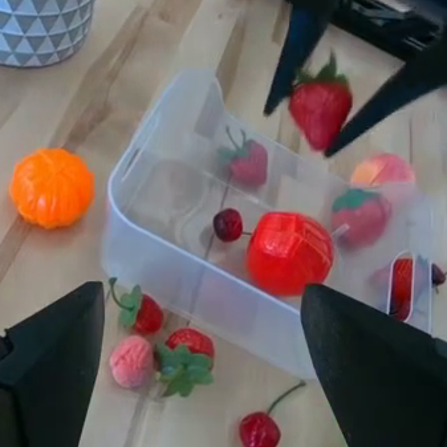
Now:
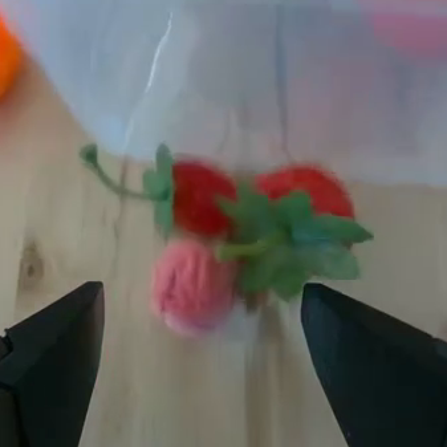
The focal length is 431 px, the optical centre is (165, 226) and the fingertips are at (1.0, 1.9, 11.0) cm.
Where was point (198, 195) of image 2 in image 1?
[146, 313]
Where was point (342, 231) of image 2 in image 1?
[207, 364]
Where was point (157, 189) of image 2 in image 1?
[128, 304]
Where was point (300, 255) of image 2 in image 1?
[188, 371]
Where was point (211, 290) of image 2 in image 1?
[143, 362]
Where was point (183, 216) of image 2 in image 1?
[139, 323]
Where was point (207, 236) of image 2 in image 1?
[149, 337]
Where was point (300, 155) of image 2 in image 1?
[197, 313]
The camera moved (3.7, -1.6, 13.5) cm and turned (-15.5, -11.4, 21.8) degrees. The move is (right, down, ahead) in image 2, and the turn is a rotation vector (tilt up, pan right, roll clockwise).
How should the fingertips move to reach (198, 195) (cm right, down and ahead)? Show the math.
In image 1: (146, 313)
Lens distortion: small
With the camera's turn undone = (146, 313) rotated by (15.5, 11.4, -21.8) degrees = (242, 183)
Shift in x = 242 - 198 = 44 px
Pixels from centre = 242 - 165 = 77 px
Depth = (focal length * move right - pixels from centre * move ahead) / shift = (431 * 3.7 - 77 * 13.5) / 44 = (1594.7 - 1039.5) / 44 = 555.2 / 44 = 12.6 cm
Right of the camera = (x - centre x) * depth / focal length = (198 - 165) * 12.6 / 431 = 1.0 cm
Down from the camera = (y - centre y) * depth / focal length = (195 - 226) * 12.6 / 431 = -0.9 cm
Offset = (right, down, depth) - fingertips = (1.0, -0.9, 12.6) - (1.0, 1.9, 11.0) = (0.0, -2.8, 1.6) cm
Between the fingers? no
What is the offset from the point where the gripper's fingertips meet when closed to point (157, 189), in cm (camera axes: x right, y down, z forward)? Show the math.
In image 1: (128, 304)
Lens distortion: small
With the camera's turn undone = (128, 304) rotated by (15.5, 11.4, -21.8) degrees = (222, 181)
Shift in x = 222 - 157 = 65 px
Pixels from centre = 222 - 165 = 57 px
Depth = (focal length * move right - pixels from centre * move ahead) / shift = (431 * 3.7 - 57 * 13.5) / 65 = (1594.7 - 769.5) / 65 = 825.2 / 65 = 12.7 cm
Right of the camera = (x - centre x) * depth / focal length = (157 - 165) * 12.7 / 431 = -0.2 cm
Down from the camera = (y - centre y) * depth / focal length = (189 - 226) * 12.7 / 431 = -1.1 cm
Offset = (right, down, depth) - fingertips = (-0.2, -1.1, 12.7) - (1.0, 1.9, 11.0) = (-1.2, -3.0, 1.7) cm
Between the fingers? no
